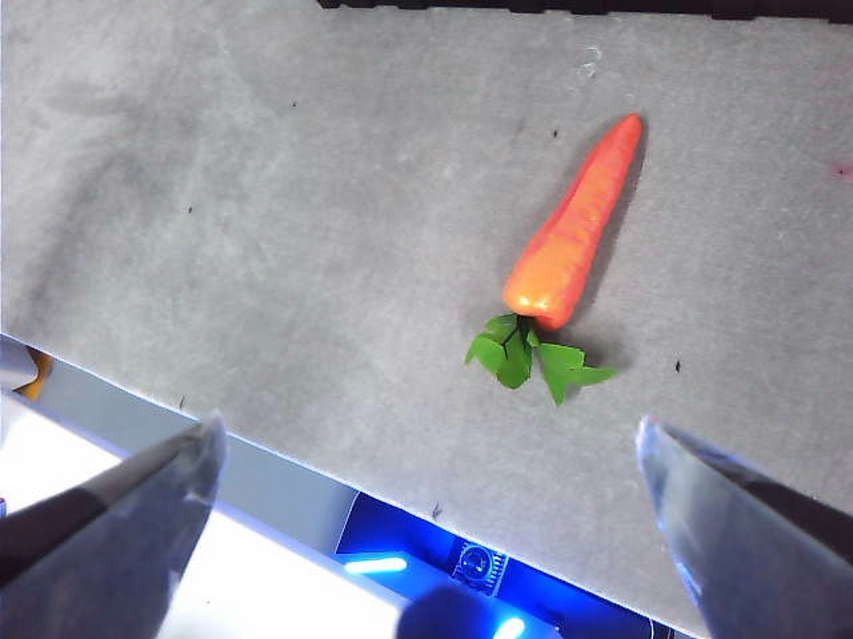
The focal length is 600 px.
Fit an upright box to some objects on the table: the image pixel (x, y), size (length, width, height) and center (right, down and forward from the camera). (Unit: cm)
orange toy carrot: [543, 290], [17.0, 7.0, 4.3], [8.0, -4.2, 34.8] cm

